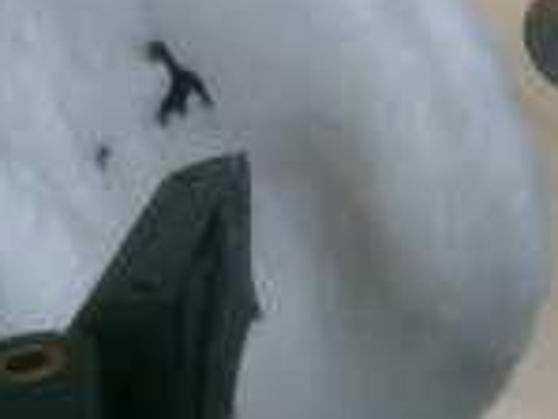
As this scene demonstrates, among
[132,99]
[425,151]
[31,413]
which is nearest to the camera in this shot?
[31,413]

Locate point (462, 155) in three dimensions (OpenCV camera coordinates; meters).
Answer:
(0.026, -0.008, 0.114)

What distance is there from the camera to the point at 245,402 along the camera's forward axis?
142 mm

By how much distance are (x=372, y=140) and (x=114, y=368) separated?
59 millimetres

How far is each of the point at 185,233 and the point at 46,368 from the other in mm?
21

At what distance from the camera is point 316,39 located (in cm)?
12.3

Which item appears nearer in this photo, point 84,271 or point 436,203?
point 436,203

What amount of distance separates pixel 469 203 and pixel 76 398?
68 millimetres

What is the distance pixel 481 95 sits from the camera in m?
0.115

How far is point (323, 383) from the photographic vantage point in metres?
0.132

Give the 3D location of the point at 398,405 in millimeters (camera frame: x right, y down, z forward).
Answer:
(19, 30, 126)

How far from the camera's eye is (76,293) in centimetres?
17.7

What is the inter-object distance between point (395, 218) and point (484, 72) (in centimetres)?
2.5

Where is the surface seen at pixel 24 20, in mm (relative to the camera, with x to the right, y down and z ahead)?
(-54, -41, 177)

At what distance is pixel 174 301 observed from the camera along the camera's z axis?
7.2 centimetres

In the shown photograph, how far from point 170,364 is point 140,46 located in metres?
0.099

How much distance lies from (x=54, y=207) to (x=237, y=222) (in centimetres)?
9.7

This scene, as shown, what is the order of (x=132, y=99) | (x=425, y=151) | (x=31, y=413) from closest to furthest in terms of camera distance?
1. (x=31, y=413)
2. (x=425, y=151)
3. (x=132, y=99)

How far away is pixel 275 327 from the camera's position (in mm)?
142

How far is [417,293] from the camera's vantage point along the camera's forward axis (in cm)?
11.9

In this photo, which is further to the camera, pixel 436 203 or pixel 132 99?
pixel 132 99

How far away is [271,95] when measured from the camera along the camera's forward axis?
132 millimetres
